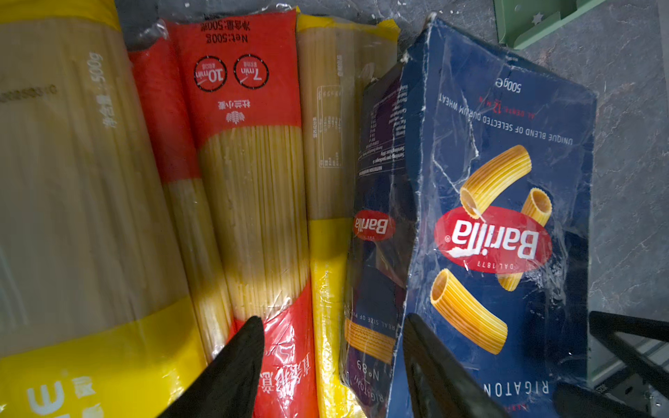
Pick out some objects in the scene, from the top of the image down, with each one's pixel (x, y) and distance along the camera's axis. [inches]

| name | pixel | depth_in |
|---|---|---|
| yellow spaghetti package | [338, 58] | 6.5 |
| red spaghetti package | [155, 70] | 5.1 |
| red spaghetti package | [239, 74] | 5.7 |
| blue pasta box | [472, 203] | 4.9 |

